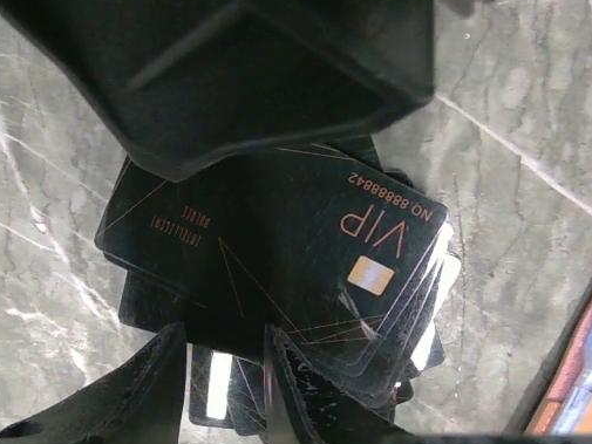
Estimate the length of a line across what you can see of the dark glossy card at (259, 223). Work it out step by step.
Actual span ≈ 8.6 cm
Endpoints: (131, 165), (410, 293)
Apparent span = √((410 - 131)² + (293 - 165)²) = 307 px
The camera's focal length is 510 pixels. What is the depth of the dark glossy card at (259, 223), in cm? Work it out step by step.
Depth = focal length × actual span / apparent span = 510 × 8.6 / 307 = 14.3 cm
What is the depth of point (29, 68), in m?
0.140
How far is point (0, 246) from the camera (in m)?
0.157
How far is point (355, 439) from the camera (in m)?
0.070
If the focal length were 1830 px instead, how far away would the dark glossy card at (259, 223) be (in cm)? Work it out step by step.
Depth = focal length × actual span / apparent span = 1830 × 8.6 / 307 = 51.3 cm
